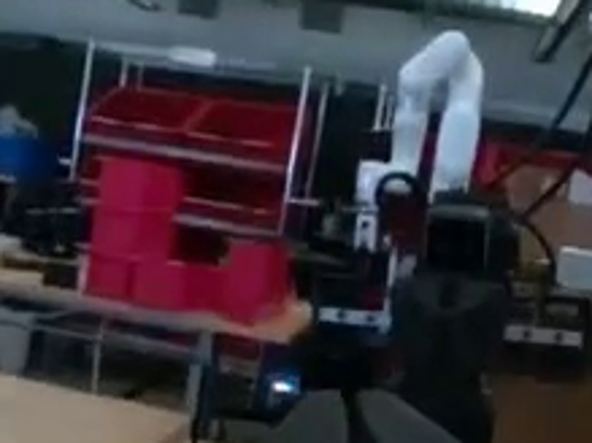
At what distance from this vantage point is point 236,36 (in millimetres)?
4910

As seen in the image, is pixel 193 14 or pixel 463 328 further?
pixel 193 14

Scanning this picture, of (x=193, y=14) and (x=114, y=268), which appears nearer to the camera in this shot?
(x=114, y=268)

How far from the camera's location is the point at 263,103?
15.442 feet

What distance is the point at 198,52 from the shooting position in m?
4.911

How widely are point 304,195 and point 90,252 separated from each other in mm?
1897

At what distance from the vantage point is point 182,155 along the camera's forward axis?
4634mm

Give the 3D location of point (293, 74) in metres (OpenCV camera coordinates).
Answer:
(-0.018, -0.799, 4.877)

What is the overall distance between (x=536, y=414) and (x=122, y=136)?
2987mm

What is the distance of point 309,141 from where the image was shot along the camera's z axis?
446.5 cm

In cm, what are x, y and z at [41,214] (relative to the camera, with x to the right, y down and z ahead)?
(-89.7, -2.1, 308.1)

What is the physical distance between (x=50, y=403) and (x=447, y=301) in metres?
0.246

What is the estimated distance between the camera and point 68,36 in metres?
4.938

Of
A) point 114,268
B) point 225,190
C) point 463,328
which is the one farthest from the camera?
point 225,190

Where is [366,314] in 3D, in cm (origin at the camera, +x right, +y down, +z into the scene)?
(4.7, 6.3, 58.6)

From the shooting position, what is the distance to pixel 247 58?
490.0cm

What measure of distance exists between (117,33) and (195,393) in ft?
9.144

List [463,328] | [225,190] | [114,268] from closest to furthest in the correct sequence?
1. [463,328]
2. [114,268]
3. [225,190]

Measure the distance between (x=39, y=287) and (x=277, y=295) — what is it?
0.681 meters

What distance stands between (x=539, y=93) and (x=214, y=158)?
177.9 centimetres

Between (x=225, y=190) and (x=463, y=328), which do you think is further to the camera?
(x=225, y=190)

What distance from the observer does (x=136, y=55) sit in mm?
4920

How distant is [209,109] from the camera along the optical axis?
186.56 inches
